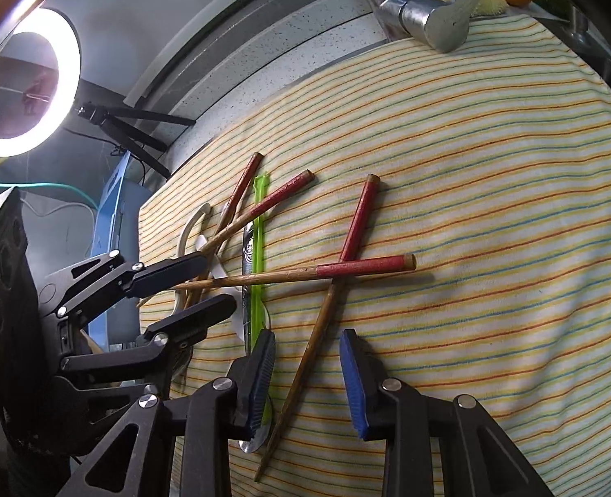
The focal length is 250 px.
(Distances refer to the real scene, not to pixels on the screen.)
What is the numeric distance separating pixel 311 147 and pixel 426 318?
4.92 inches

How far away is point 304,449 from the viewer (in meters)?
0.115

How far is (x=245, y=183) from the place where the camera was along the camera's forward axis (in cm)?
18.5

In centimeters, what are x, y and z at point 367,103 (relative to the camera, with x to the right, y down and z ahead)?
(4.0, -9.6, 14.3)

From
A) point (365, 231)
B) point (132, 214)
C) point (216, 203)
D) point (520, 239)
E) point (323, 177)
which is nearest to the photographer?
point (520, 239)

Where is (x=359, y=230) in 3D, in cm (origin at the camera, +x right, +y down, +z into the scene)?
(2.7, -0.9, 12.5)

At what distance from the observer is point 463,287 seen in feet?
0.308

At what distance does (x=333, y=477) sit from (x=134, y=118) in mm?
490

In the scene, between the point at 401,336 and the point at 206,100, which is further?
the point at 206,100

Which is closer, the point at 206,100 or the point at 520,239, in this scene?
the point at 520,239

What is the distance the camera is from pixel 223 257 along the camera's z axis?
0.189m

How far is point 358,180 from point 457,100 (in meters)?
0.081

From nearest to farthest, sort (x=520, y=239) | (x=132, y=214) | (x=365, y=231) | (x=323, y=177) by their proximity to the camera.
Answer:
(x=520, y=239), (x=365, y=231), (x=323, y=177), (x=132, y=214)

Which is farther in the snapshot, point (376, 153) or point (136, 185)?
point (136, 185)

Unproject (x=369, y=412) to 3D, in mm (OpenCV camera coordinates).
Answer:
(20, 51, 65)

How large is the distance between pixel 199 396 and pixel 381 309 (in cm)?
8.7

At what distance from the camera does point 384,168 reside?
12.8 cm

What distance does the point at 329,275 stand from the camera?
0.122 metres

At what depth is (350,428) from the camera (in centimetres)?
10.5

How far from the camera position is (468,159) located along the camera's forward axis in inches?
4.03

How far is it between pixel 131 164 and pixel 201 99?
0.773ft

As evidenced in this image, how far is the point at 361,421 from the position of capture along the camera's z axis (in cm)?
6.3

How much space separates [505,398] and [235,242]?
0.194 meters
